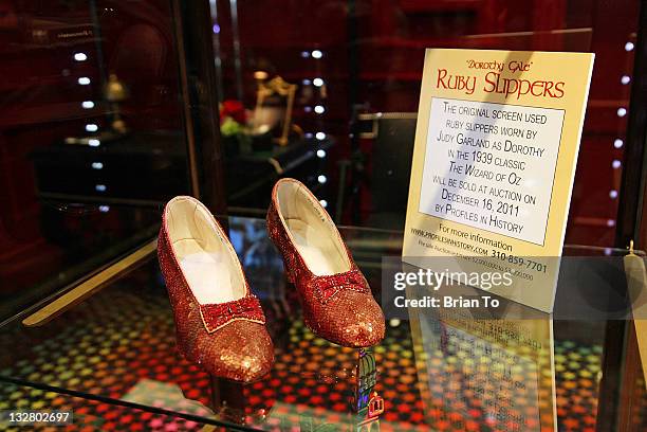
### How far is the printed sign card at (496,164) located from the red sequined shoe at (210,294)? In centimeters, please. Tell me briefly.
It comes to 32.2 cm.

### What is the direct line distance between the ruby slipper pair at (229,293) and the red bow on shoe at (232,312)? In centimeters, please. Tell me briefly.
Straight line: 7.7 cm.

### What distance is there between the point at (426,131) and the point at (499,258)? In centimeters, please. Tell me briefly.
Approximately 16.2 cm.

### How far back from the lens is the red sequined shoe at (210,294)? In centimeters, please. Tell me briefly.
Looks like 97.2 cm.

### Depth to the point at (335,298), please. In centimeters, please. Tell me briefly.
I'd say 93.2 cm.

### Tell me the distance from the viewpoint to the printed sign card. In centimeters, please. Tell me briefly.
Roughly 99.3 cm.

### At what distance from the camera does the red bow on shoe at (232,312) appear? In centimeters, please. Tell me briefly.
Looks like 90.1 cm.

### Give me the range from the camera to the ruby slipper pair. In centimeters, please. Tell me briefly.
The depth is 97.6 cm.

